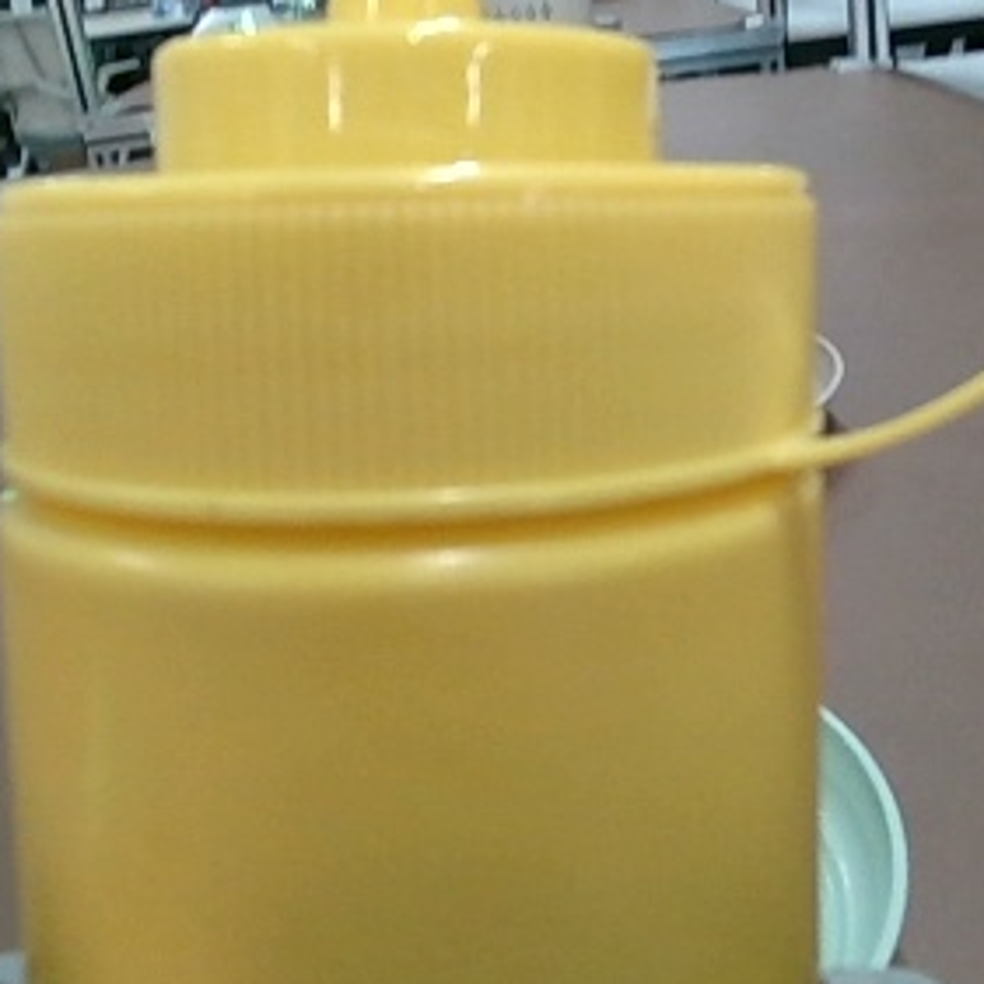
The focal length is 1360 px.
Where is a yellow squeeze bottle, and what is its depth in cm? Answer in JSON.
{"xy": [411, 541], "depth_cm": 7.9}
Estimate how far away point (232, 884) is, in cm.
8.2
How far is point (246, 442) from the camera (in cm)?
7.9
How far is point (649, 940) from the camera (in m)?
0.086
